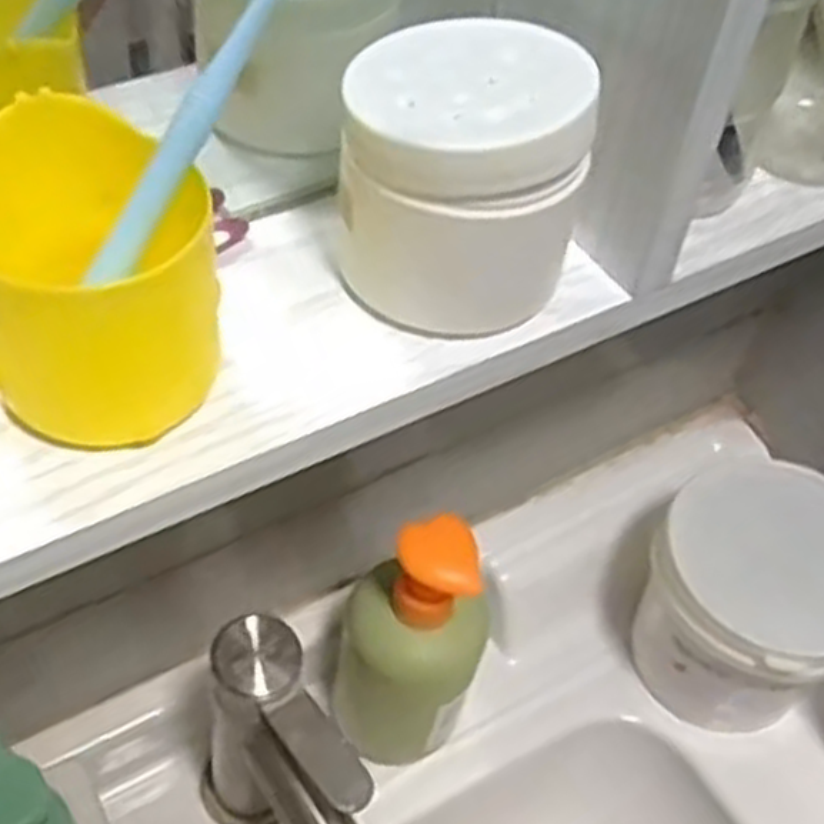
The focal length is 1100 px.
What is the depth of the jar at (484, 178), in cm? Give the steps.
Edge pixels: (466, 18), (466, 337)
Real size ~ 10.5 cm
Apparent size = 337 - 18 = 319 px
Depth = focal length * real size / apparent size = 1100 * 10.5 / 319 = 36.2 cm
